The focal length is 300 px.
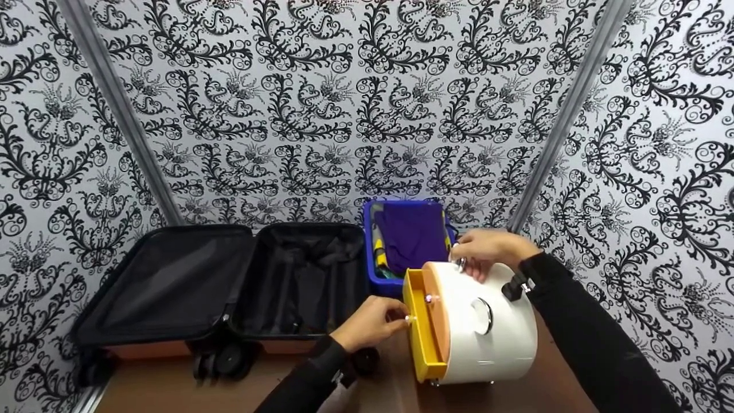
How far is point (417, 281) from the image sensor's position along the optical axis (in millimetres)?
695

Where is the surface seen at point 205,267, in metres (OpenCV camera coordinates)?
(-0.427, 0.169, 0.800)

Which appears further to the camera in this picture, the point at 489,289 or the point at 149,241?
the point at 149,241

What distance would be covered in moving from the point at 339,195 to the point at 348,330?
0.531 m

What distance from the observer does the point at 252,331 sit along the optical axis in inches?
28.62

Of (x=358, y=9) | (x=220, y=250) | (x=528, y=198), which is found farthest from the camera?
(x=528, y=198)

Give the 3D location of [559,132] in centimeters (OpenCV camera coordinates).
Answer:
(56.6, -20.7, 87.2)

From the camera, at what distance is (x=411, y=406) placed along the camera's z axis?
638 millimetres

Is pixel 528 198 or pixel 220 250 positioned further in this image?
pixel 528 198

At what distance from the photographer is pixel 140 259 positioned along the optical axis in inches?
32.28

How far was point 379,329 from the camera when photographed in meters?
0.570

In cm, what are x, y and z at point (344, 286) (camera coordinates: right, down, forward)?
(-5.7, 23.2, 84.4)

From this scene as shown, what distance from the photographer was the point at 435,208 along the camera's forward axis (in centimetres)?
101.6

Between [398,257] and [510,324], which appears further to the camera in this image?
[398,257]

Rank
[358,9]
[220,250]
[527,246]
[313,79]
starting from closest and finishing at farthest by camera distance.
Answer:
[527,246] → [358,9] → [313,79] → [220,250]

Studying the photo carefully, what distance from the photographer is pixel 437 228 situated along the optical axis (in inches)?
37.04

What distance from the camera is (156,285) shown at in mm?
758

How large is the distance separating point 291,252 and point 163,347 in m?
0.375

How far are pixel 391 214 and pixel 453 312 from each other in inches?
17.33

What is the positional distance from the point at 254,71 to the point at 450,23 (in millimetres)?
478

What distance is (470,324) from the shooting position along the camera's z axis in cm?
53.7

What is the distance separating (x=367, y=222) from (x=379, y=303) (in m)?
0.370

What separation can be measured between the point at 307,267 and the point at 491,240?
1.811 ft
